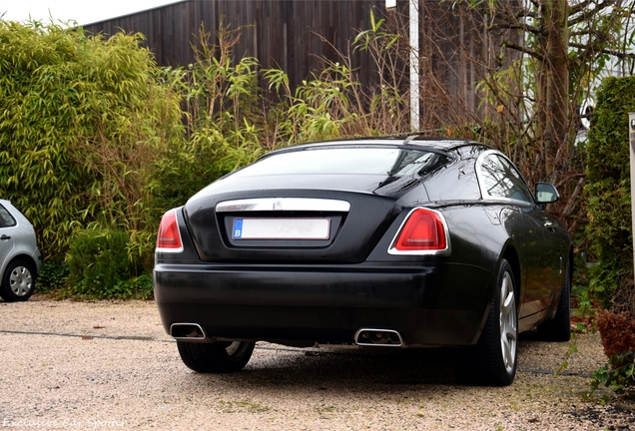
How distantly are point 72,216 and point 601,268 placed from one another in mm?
8431

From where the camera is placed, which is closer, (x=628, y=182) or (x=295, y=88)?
(x=628, y=182)

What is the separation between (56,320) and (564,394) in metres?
5.60

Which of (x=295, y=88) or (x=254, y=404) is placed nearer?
(x=254, y=404)

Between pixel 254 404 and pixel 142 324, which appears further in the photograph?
pixel 142 324

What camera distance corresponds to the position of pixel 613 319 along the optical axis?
457 centimetres

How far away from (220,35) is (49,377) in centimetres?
807

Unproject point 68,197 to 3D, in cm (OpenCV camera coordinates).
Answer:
(-346, -26, 1317)

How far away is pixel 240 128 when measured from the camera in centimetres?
1241

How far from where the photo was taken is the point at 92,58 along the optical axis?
13477 mm

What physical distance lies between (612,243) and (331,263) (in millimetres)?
2830

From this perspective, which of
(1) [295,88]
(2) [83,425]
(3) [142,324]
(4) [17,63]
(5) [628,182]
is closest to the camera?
(2) [83,425]

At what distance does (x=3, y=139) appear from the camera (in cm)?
1314

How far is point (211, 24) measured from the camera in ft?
58.9

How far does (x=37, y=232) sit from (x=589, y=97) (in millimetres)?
7764

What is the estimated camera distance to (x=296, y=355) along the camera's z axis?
6.22m

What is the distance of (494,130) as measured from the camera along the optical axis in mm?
9508

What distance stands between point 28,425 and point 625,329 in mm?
2785

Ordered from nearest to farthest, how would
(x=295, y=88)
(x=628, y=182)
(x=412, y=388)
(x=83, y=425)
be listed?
(x=83, y=425) → (x=412, y=388) → (x=628, y=182) → (x=295, y=88)

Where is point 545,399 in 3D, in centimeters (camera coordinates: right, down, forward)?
(111, 90, 462)

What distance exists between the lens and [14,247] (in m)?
11.6

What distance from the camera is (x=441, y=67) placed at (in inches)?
533

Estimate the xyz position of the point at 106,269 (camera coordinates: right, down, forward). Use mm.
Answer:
(-2524, 650, 11344)
